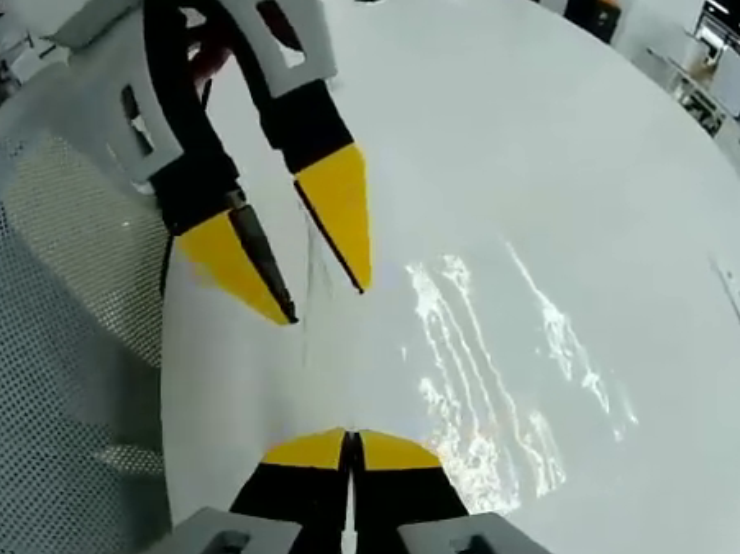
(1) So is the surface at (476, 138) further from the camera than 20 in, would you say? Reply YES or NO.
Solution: NO
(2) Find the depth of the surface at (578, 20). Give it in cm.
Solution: About 149.0 cm.
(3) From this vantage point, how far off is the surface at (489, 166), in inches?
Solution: 11.8 in or so.
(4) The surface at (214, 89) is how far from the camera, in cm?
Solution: Depth: 33.9 cm.
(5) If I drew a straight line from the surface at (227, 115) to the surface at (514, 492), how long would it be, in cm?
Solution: Straight line: 40.0 cm.
